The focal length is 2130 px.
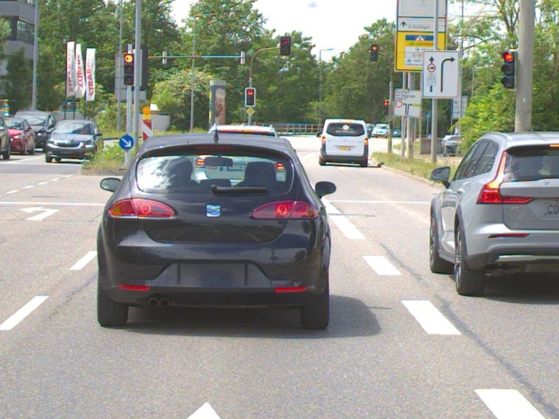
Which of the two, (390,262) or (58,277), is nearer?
(58,277)

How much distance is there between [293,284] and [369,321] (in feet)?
6.69

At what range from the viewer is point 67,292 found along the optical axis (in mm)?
19126

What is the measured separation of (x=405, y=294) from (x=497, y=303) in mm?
1189

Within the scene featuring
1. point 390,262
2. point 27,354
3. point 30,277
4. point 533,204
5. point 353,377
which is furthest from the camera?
point 390,262

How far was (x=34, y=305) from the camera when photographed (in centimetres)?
1770

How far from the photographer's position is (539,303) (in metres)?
18.5

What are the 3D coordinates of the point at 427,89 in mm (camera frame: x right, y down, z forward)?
(5428, -4420, 78296)

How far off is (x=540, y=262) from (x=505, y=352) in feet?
11.4

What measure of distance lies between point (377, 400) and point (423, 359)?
7.11 ft

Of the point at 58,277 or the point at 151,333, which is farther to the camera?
the point at 58,277

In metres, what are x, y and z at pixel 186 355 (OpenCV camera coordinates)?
(-0.62, 0.97, 14.22)

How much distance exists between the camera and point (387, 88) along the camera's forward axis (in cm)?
7188

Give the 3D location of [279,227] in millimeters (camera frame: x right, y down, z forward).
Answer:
(-1, 127, 14947)

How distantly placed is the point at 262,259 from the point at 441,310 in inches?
126

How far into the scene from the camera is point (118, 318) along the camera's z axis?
50.2 ft

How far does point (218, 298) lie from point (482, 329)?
2453mm

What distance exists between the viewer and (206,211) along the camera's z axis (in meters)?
14.9

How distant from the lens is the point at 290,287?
49.0 feet

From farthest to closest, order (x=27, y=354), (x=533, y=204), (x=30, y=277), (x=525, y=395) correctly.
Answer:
(x=30, y=277)
(x=533, y=204)
(x=27, y=354)
(x=525, y=395)

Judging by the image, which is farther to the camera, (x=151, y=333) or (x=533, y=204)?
(x=533, y=204)

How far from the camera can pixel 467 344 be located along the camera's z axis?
15.1m

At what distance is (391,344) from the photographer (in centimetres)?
1494
